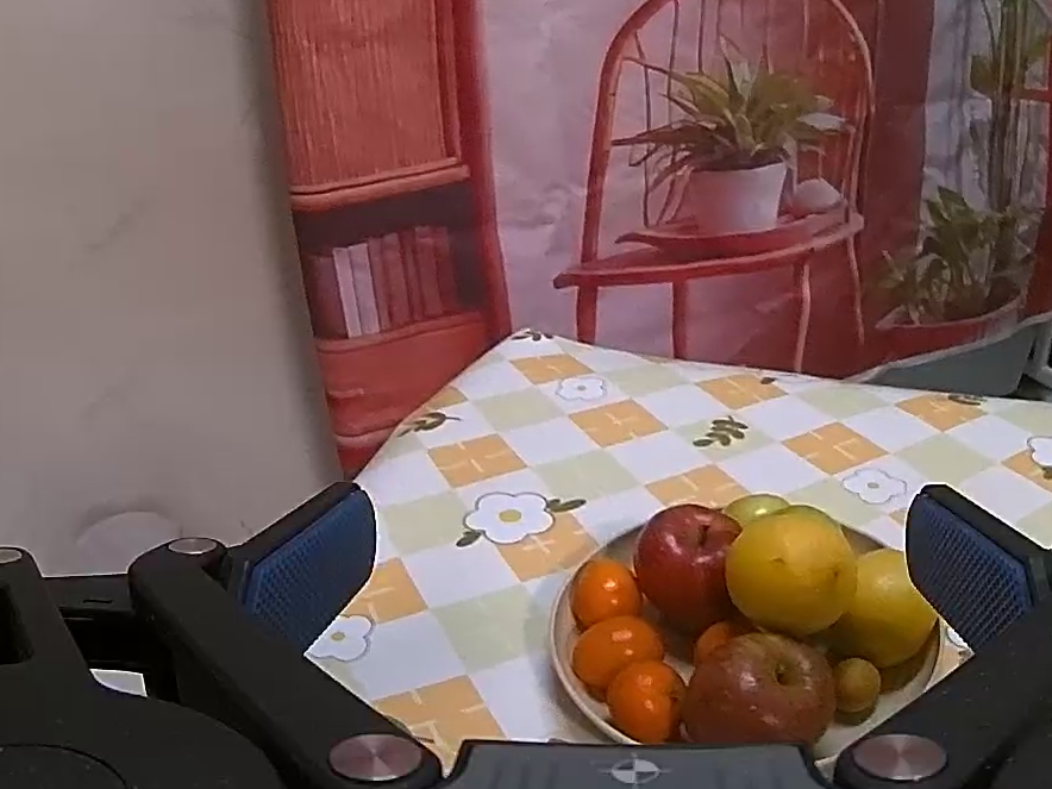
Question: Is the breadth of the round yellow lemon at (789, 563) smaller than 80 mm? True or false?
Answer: True.

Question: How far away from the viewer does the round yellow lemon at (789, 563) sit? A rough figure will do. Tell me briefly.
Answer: 362 mm or so.

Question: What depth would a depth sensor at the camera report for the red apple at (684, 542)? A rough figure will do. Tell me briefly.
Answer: Estimated at 427 mm.

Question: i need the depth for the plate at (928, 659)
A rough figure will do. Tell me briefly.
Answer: Close to 391 mm.

